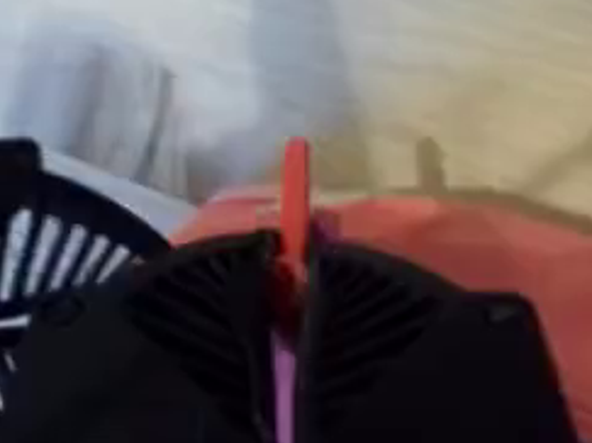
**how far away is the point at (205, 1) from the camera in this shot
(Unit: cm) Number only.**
32.5

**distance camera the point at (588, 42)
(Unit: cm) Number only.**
27.4

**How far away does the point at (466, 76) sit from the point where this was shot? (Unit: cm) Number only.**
28.9

